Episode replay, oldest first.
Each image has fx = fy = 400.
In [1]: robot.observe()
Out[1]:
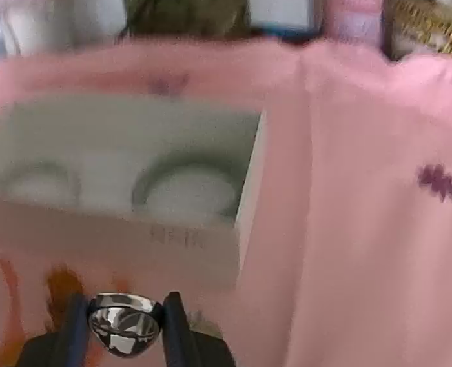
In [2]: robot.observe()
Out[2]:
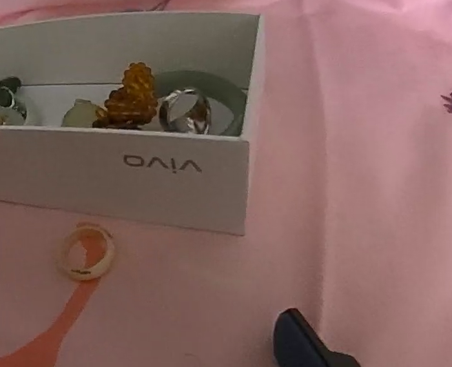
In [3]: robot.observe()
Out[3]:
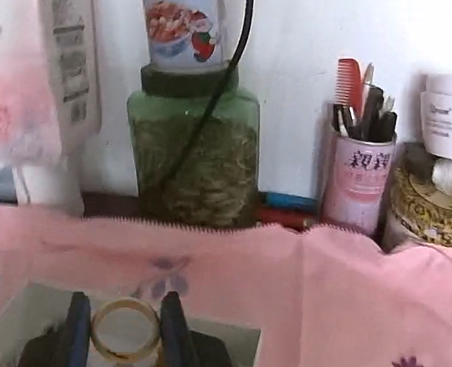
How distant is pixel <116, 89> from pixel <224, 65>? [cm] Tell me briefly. Pixel <224, 65> and pixel <116, 89> sit about 15.5cm from each other.
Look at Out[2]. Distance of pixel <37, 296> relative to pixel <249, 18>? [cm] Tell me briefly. The distance from pixel <249, 18> to pixel <37, 296> is 15.4cm.
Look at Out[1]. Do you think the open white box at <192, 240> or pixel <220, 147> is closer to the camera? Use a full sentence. In the comparison between the open white box at <192, 240> and pixel <220, 147>, the closer to the camera is the open white box at <192, 240>.
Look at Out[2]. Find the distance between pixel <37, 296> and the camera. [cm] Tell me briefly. Pixel <37, 296> is at a depth of 13.2cm.
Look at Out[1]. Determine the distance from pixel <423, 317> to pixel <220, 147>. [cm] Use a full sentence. In the real scene, pixel <423, 317> and pixel <220, 147> are separated by 15.8cm, point to point.
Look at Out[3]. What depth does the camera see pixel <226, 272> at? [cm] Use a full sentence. From where the picture was taken, pixel <226, 272> is about 35.5cm away.
